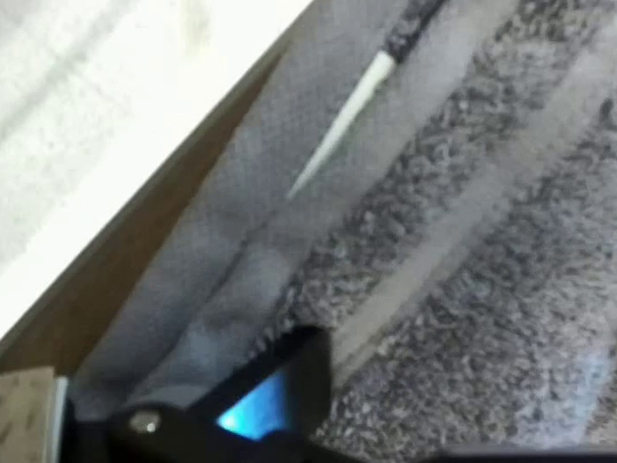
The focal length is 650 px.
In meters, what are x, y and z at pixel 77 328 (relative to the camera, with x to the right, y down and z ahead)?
(-0.047, 0.020, 0.136)

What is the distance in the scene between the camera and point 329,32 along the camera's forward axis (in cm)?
12.7

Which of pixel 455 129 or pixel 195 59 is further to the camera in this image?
pixel 195 59

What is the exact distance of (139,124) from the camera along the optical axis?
0.87m

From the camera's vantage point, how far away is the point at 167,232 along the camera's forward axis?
13.5 cm

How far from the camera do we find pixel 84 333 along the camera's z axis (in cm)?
13.7

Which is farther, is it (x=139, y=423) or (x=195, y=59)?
(x=195, y=59)

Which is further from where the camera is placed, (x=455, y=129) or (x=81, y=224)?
(x=81, y=224)

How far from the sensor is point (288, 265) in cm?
13.6

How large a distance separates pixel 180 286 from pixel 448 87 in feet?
0.23

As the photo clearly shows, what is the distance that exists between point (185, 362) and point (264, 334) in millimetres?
17

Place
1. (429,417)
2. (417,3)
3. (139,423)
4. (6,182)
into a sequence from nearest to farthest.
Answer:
(139,423), (417,3), (429,417), (6,182)

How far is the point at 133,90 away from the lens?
2.811ft

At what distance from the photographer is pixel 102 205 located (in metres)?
0.89

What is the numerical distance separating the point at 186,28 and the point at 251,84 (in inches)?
30.29

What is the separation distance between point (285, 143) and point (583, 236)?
0.234 ft

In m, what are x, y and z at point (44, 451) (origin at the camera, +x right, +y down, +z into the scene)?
(-0.037, 0.031, 0.094)

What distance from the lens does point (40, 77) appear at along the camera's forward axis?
2.694 ft

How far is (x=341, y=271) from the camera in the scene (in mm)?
139

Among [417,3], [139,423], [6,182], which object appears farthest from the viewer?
[6,182]

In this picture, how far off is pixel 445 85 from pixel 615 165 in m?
0.04

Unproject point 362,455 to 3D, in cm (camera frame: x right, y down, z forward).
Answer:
(0.7, 3.0, 8.5)

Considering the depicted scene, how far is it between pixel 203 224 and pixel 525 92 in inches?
2.89
